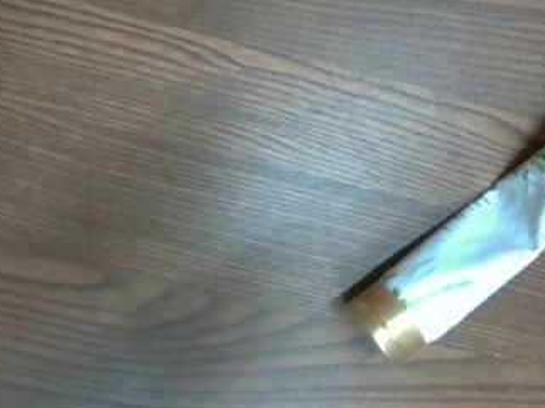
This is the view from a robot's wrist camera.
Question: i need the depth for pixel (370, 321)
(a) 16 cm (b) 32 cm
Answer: b

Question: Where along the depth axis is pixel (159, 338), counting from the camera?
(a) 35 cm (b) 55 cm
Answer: a

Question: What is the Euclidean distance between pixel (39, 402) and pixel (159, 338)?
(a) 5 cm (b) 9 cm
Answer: b

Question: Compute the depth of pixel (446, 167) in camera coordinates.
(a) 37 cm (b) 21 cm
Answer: a

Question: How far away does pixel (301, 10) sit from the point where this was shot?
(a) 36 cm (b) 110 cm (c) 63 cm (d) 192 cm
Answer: a

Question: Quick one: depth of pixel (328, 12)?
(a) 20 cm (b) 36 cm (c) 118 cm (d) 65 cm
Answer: b

